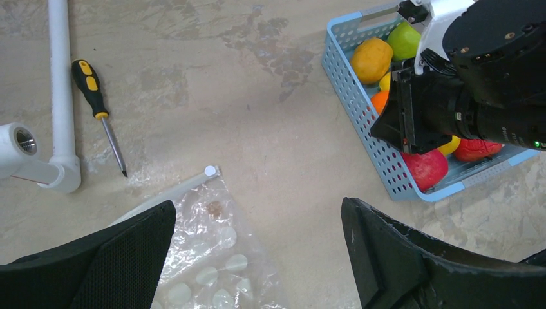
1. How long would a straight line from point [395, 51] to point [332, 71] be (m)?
0.119
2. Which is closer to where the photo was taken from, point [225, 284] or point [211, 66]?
point [225, 284]
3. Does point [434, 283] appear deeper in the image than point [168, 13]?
no
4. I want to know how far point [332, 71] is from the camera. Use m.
0.451
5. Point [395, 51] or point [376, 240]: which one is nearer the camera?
point [376, 240]
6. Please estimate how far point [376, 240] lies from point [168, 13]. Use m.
0.535
